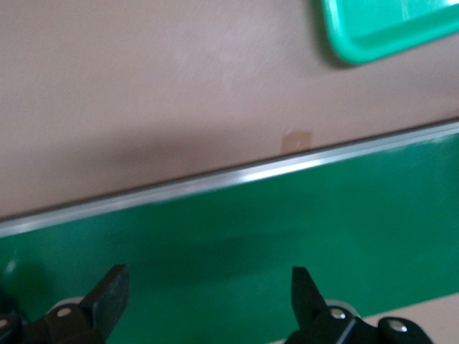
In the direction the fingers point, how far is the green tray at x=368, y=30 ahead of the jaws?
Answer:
9.7 centimeters
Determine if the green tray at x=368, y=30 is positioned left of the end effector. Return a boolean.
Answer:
false
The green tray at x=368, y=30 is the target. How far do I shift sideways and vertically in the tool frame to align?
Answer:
right: 13.3 centimeters, up: 17.5 centimeters
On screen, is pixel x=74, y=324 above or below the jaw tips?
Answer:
below
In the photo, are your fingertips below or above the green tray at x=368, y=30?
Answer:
below
